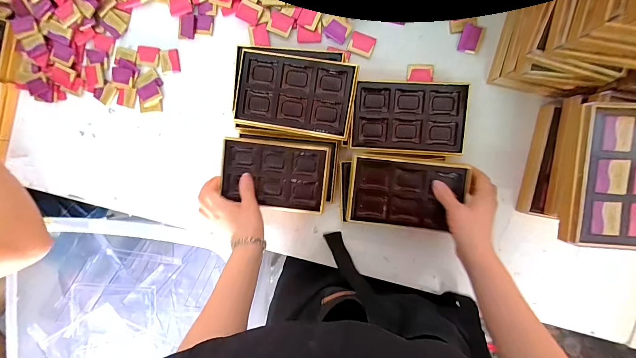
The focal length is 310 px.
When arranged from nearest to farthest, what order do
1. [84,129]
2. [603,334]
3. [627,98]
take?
1. [627,98]
2. [603,334]
3. [84,129]

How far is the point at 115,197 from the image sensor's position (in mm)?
589

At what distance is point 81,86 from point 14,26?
0.507 feet

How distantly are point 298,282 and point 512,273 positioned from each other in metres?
0.361

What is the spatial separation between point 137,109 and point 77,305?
43.3cm

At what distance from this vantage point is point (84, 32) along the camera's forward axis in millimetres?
551

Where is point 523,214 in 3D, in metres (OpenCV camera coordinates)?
(0.332, 0.058, 0.507)

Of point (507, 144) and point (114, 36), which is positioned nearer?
point (507, 144)

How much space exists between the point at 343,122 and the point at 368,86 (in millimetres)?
74

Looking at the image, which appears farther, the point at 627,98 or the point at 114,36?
the point at 114,36

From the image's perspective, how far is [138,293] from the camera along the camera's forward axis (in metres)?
0.692

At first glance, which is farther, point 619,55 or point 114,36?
point 114,36

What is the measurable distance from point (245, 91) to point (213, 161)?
0.184m

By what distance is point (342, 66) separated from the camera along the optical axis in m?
0.431

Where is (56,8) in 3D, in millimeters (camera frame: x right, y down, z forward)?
(-449, -292, 538)

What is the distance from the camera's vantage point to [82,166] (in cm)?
59.0

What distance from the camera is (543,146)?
465mm

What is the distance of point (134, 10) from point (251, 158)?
0.347 m

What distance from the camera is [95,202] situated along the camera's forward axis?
0.595m

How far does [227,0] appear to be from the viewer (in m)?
0.519

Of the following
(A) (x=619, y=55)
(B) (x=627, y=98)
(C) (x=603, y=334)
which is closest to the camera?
(A) (x=619, y=55)

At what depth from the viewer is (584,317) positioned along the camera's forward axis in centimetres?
51.0

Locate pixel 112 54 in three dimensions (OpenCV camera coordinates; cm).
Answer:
(-36.6, -22.1, 55.7)
